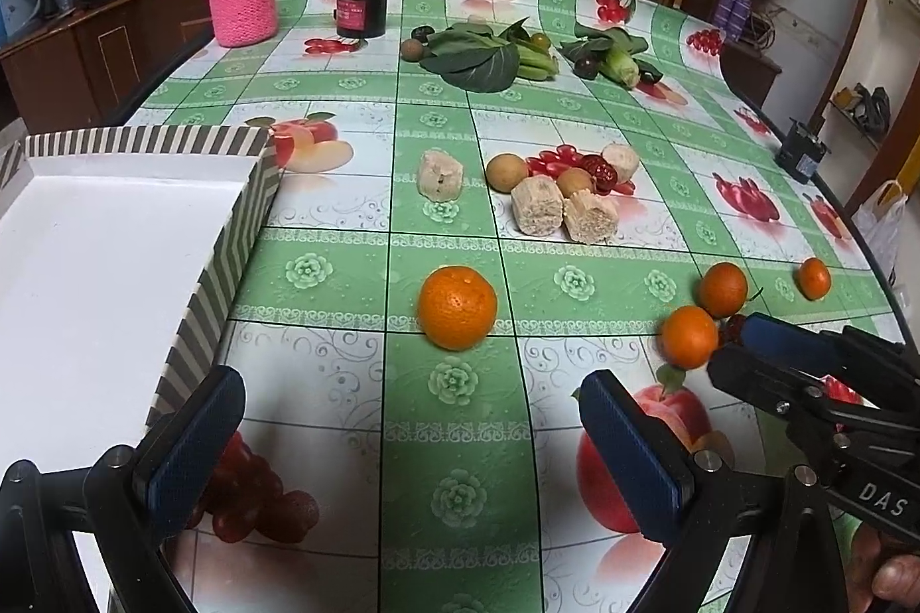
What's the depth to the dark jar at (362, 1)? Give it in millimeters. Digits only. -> 374
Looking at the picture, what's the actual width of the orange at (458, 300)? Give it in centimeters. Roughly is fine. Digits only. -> 3
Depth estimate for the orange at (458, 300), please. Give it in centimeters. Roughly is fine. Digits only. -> 15
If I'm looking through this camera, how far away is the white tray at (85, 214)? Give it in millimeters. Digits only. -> 195
